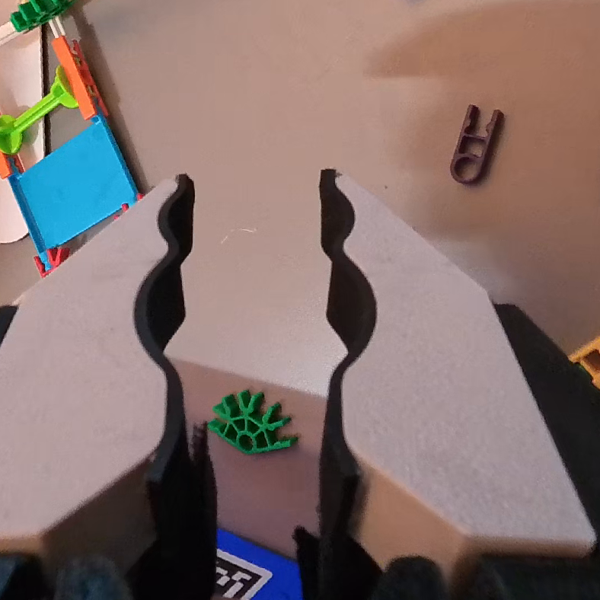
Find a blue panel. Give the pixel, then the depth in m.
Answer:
[72,194], 0.259 m

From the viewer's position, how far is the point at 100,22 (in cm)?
24.9

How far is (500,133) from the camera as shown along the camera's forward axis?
0.617 ft

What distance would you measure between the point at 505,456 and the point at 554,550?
0.011m

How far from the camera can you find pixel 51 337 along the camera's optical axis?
0.086 m

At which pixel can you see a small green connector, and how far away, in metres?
(250, 423), 0.240 metres

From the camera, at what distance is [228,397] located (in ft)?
0.798

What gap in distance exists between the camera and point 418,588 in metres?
0.062

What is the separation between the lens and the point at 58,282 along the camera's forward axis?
0.314 ft

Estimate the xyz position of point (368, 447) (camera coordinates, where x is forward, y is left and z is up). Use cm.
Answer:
(7.4, -0.7, -1.7)

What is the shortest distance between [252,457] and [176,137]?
0.429 ft

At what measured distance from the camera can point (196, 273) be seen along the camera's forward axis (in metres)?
0.246

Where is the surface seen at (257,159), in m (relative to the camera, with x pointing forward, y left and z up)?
(0.226, 0.017, 0.054)

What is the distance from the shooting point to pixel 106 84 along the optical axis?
0.826ft
